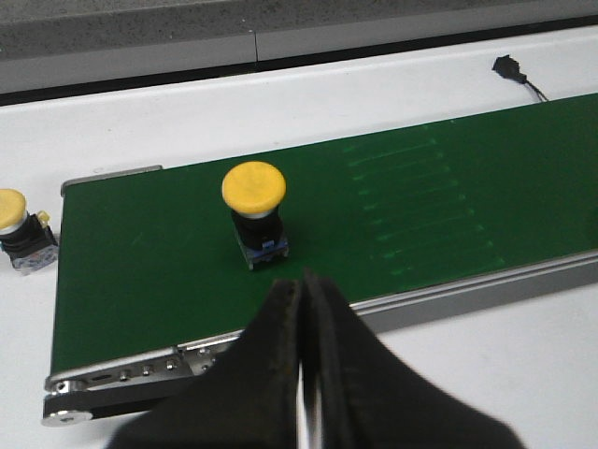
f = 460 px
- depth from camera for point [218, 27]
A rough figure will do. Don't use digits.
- Nineteen inches.
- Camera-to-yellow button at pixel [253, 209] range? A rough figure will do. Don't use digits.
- Ten inches.
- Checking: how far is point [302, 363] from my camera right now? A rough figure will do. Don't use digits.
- Four inches.
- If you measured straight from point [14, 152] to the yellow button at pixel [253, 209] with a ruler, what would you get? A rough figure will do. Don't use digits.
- Fourteen inches.
